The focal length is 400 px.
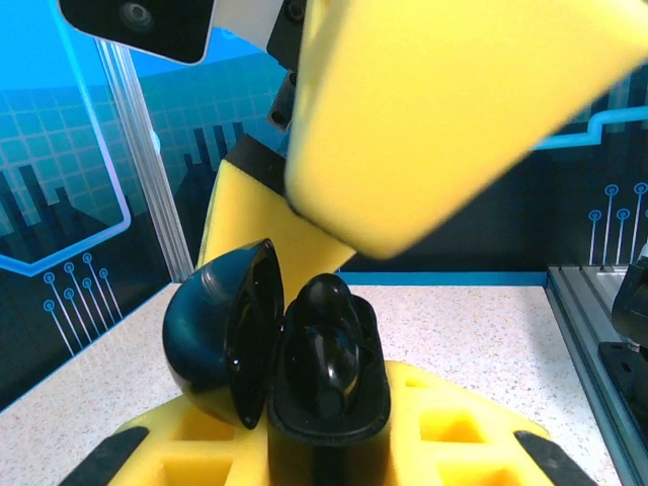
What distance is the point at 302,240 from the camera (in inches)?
5.17

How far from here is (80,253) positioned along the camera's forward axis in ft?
2.194

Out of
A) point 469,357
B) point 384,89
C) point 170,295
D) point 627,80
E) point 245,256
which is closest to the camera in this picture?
point 384,89

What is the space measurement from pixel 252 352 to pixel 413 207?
3.7cm

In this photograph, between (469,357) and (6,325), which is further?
(6,325)

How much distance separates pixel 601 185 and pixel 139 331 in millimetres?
773

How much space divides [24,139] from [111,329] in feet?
1.094

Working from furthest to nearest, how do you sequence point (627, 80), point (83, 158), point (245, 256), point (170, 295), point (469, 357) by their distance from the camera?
point (170, 295), point (83, 158), point (627, 80), point (469, 357), point (245, 256)

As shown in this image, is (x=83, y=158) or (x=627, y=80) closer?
(x=627, y=80)

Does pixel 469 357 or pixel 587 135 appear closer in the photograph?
pixel 469 357

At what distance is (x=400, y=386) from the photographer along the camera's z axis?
0.072 metres

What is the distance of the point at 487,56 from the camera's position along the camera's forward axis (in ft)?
0.124

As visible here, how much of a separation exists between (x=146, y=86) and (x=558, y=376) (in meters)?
0.808

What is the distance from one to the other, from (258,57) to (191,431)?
0.697m

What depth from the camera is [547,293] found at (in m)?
0.597

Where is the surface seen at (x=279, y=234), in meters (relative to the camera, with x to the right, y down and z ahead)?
(-0.014, -0.003, 0.129)

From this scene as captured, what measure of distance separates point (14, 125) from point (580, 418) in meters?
0.811

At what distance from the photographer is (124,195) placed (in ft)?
2.484

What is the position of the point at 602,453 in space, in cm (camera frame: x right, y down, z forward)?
(24.3, 18.4, 34.0)

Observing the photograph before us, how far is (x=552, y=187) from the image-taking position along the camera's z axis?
0.605 metres

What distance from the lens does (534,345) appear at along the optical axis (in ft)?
1.575

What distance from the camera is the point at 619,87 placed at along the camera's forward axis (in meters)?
0.533

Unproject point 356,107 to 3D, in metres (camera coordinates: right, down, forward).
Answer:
(0.003, -0.014, 0.040)
